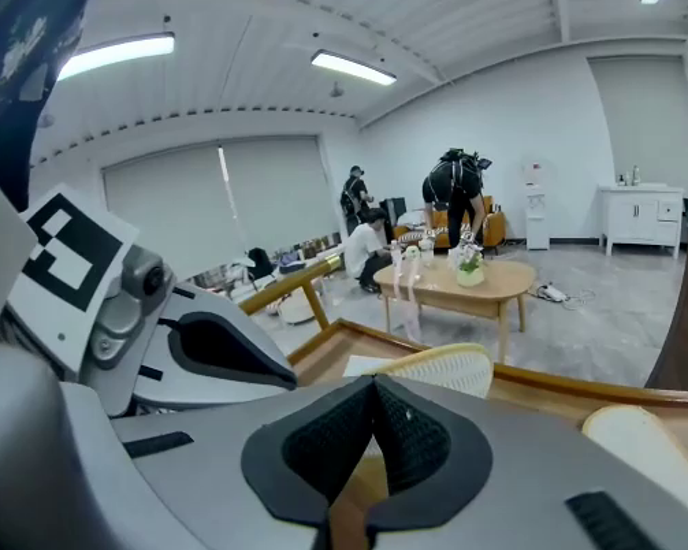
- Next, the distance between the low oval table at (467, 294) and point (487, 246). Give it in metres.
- roughly 2.256 metres
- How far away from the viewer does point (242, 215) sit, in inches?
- Around 120.1 inches.
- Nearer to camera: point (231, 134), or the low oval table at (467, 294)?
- Looks like the low oval table at (467, 294).
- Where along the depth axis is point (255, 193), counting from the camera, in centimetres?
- I'd estimate 309.7 centimetres.
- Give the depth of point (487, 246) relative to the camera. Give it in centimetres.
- Approximately 245.7 centimetres.
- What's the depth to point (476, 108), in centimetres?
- Point (476, 108) sits about 211.6 centimetres away.
